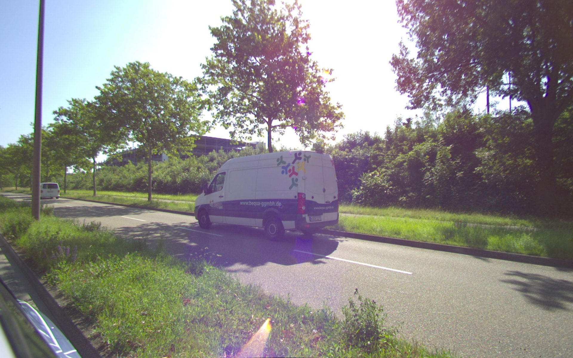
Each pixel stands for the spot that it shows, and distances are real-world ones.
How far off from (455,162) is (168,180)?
37.9 meters

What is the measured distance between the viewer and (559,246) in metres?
6.85

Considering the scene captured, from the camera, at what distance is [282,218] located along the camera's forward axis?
8514mm

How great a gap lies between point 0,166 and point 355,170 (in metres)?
95.9

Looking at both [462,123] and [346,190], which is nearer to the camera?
[346,190]

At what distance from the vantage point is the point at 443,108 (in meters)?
17.5

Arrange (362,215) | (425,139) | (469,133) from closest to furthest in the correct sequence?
(362,215) < (469,133) < (425,139)

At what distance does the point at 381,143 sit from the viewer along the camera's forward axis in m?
30.0

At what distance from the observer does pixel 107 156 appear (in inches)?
1473

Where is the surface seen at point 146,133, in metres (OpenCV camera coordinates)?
(-11.90, -3.80, 26.16)

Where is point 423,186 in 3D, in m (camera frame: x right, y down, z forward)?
(10.24, 0.61, 21.57)

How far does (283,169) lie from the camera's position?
868 centimetres

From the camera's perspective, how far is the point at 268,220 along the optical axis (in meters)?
8.83

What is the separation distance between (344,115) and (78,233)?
36.7ft

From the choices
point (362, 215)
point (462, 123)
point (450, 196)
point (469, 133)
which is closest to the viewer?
point (362, 215)

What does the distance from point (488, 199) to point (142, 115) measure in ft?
88.2

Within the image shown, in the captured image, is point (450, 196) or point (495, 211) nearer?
point (495, 211)

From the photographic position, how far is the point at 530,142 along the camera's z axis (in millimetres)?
14838

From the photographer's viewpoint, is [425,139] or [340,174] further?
[425,139]

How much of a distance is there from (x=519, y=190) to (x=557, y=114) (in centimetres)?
425

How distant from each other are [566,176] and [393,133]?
1394 cm

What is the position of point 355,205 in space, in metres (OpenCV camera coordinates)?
(2.09, 0.78, 8.46)

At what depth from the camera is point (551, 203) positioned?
612 inches
